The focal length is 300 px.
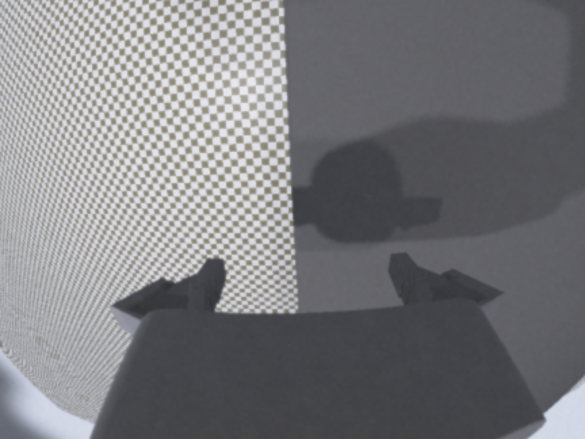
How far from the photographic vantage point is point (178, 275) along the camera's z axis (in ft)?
4.256

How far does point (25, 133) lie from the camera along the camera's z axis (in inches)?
37.52

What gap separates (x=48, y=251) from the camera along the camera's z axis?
4.285ft

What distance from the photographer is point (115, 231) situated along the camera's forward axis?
3.901 feet

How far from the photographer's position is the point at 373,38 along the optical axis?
0.106 meters

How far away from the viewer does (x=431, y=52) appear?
0.107 m

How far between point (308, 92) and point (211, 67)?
0.879 meters

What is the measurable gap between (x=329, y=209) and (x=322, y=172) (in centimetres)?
2.0

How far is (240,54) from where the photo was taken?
0.818 metres

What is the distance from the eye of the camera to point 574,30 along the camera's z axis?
8.6 cm

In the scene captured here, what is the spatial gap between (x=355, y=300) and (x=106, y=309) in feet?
5.996

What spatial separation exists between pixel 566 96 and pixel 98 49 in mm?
1234

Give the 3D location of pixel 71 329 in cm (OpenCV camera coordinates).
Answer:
(-165.7, 88.0, 170.3)

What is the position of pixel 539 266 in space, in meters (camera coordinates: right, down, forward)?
(0.189, 0.043, 0.172)

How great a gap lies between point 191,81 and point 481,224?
95.5 centimetres

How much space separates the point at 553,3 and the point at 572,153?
95 millimetres

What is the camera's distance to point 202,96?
0.890 m

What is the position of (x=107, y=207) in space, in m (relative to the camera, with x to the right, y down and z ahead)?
(-0.811, -0.030, 1.129)
